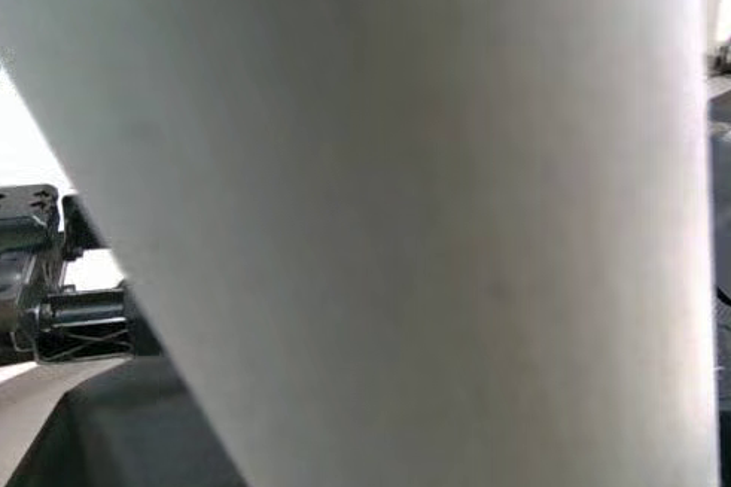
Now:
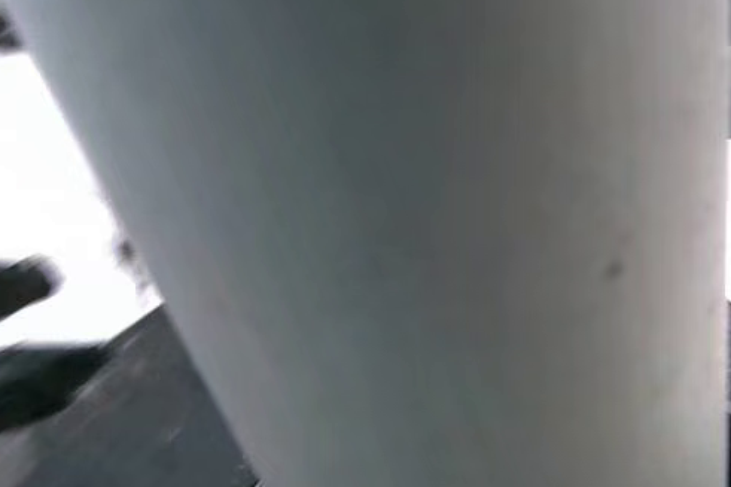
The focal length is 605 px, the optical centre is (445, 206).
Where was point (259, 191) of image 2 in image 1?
out of view
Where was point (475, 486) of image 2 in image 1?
out of view
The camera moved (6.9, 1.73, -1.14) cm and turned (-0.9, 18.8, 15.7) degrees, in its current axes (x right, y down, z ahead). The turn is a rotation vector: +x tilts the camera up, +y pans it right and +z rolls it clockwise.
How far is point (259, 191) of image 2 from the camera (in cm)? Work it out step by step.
Same point in image 1: out of view, so can't triangulate
Estimated depth ≈ 4.5 cm
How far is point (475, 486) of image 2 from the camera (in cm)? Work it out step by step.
Same point in image 1: out of view, so can't triangulate
Estimated depth ≈ 5.7 cm
